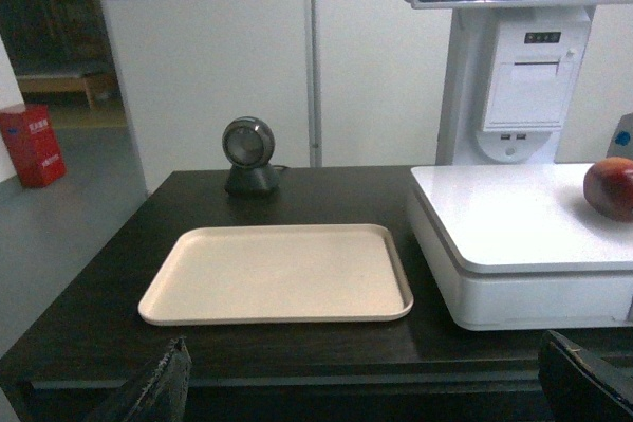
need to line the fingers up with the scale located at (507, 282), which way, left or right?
Right
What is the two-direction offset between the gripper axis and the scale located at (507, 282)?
Right: 15.5 cm and down: 14.0 cm
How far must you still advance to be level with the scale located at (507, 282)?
24.2 cm
